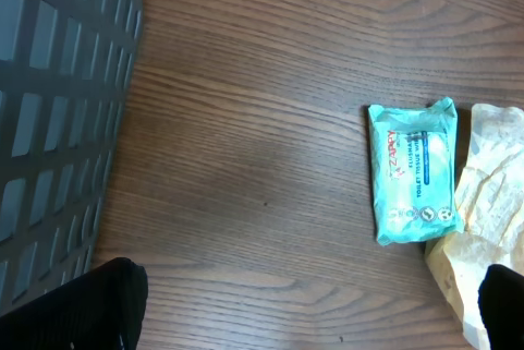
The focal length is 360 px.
lateral correction for the teal packet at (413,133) = right
approach-axis distance from the gripper tips to the teal packet = 212 millimetres
